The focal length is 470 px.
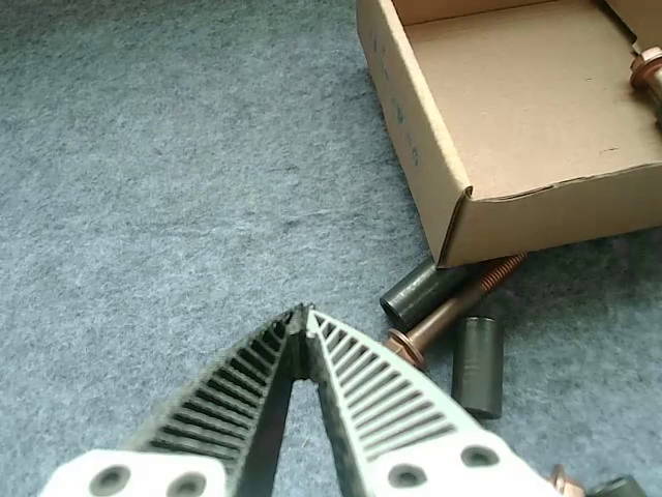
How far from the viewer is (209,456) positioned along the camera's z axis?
0.263ft

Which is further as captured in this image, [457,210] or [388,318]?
[388,318]

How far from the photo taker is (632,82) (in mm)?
220

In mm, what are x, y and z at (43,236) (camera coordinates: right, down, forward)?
(-157, -6, 256)

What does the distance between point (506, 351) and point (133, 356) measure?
160mm

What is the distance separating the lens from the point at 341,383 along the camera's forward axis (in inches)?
3.91

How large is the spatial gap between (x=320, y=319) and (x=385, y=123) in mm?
155

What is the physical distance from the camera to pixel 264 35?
11.99 inches

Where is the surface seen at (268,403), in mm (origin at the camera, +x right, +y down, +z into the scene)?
(-13, 32, 98)

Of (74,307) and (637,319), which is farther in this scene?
(74,307)

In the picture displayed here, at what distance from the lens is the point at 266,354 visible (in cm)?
11.1

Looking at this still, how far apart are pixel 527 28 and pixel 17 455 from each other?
327mm

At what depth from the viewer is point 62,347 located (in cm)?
22.1

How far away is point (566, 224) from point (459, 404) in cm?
7.4

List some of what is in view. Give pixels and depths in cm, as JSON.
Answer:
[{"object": "long copper bolt", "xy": [455, 309], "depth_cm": 18.4}]

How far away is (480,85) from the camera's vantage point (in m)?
0.246

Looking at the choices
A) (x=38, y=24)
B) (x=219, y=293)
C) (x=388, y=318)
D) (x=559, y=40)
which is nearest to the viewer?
(x=388, y=318)

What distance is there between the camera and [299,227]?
22.8 centimetres
